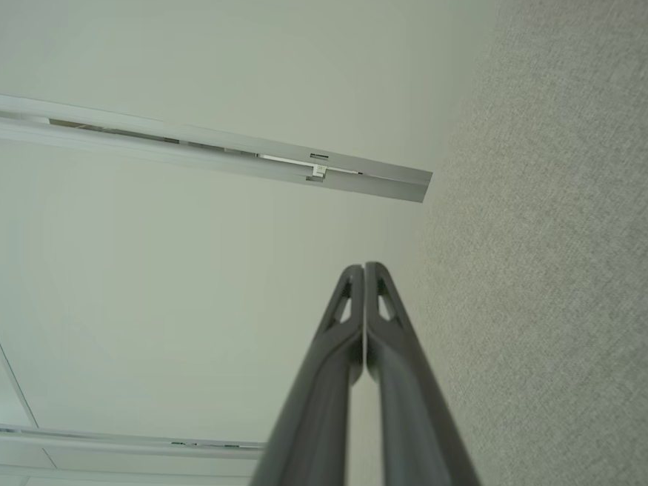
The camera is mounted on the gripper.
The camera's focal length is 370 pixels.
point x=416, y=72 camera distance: 63.5 cm
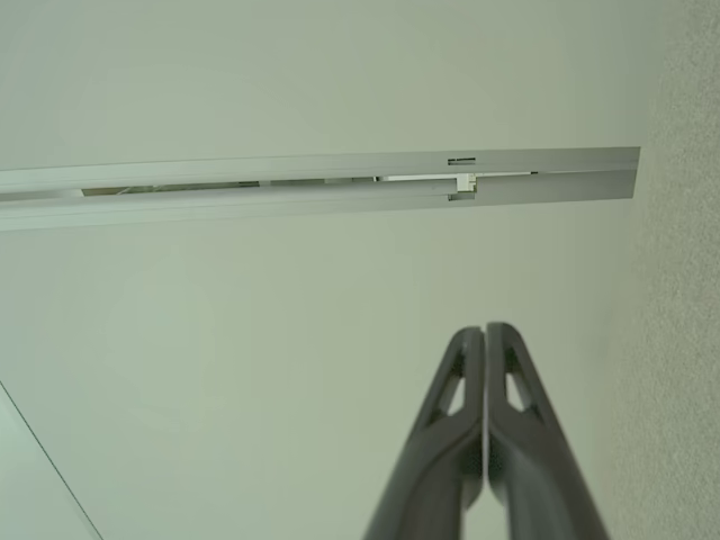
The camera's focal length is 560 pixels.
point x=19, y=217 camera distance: 83.0 cm
